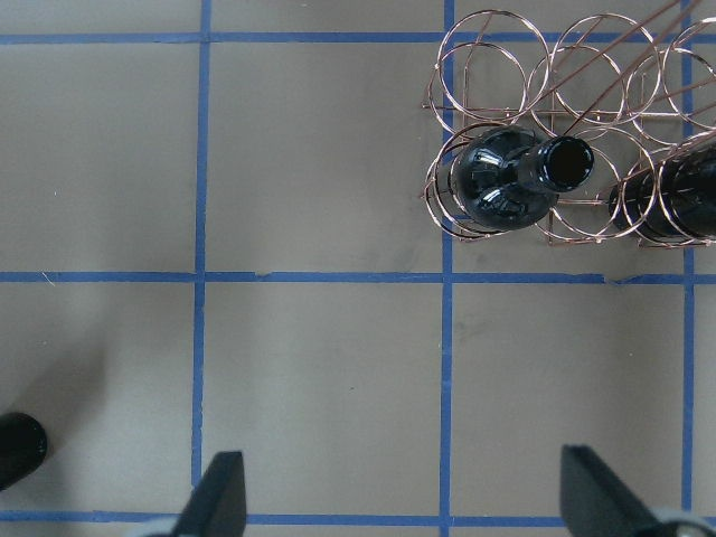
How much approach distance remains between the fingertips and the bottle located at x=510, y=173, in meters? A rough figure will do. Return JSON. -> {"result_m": 0.17}
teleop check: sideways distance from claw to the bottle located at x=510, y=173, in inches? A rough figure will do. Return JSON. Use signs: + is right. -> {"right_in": 3}
